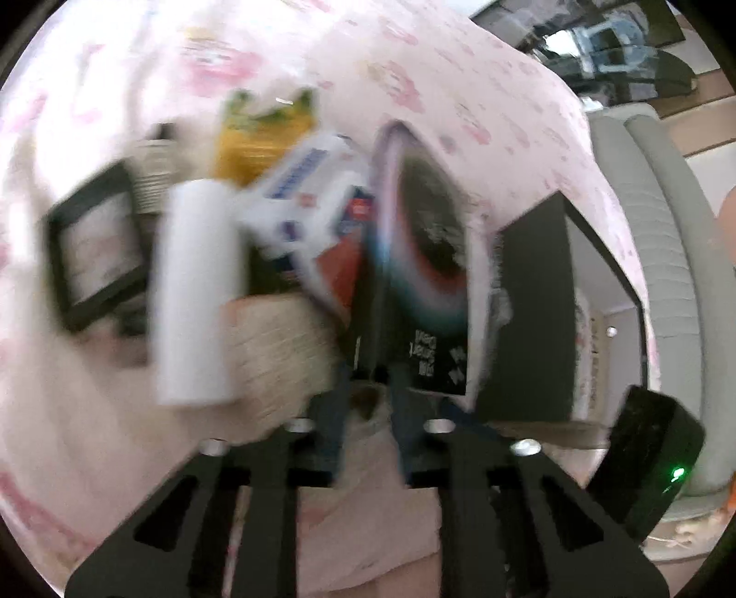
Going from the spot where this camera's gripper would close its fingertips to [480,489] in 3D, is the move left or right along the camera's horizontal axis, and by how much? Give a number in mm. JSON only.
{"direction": "right", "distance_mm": 28}

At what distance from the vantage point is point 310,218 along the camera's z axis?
0.134 metres

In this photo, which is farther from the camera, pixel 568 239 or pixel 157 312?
pixel 568 239

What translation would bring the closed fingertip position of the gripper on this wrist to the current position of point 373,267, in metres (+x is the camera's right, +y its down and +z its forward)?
(0.004, -0.051, 0.010)

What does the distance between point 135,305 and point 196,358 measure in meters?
0.054

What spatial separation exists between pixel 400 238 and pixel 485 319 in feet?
0.500

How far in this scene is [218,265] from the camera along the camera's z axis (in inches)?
4.42

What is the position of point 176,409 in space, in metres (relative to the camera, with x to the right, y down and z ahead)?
(-0.095, 0.055, 0.111)

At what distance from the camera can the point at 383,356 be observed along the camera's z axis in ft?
0.422

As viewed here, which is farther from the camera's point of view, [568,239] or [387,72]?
[387,72]

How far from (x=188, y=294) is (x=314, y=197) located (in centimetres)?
7.8

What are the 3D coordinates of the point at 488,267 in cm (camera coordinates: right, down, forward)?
(13.3, -3.5, 28.9)

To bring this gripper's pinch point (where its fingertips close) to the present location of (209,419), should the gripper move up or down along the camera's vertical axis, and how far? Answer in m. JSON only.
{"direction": "down", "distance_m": 0.027}

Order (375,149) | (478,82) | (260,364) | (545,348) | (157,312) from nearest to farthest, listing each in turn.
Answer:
(157,312), (260,364), (545,348), (375,149), (478,82)

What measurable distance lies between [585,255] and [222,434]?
1.368 feet

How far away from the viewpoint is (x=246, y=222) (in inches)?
4.61

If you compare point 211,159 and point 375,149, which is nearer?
point 211,159

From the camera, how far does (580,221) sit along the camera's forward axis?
253 millimetres

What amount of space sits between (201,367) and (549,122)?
0.889m

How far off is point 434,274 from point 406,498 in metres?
0.162

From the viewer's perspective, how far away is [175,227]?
0.098 metres

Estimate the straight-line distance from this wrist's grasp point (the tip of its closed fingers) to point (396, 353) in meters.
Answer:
0.018

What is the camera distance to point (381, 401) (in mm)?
168

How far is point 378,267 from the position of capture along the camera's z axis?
139 mm

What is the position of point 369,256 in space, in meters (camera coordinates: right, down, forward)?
(0.001, -0.022, 0.143)

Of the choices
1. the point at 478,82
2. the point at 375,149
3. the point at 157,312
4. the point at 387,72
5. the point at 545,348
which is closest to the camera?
the point at 157,312

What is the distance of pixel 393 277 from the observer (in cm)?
14.4
